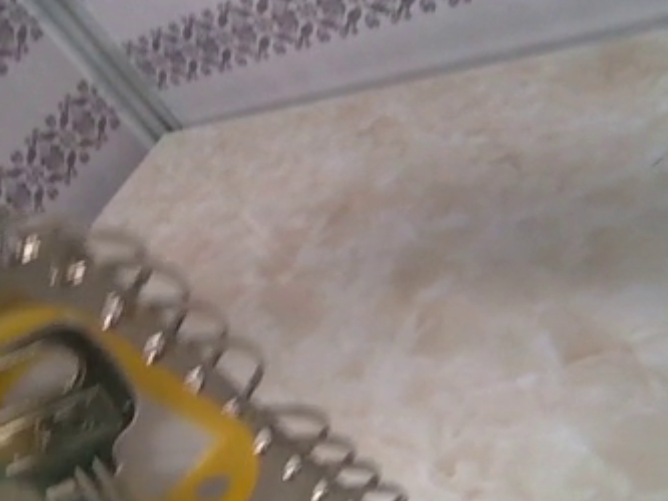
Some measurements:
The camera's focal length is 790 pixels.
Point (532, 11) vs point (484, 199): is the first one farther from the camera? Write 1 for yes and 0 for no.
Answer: 1
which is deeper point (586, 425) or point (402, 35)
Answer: point (402, 35)
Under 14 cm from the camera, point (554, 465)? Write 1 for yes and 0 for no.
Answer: 0
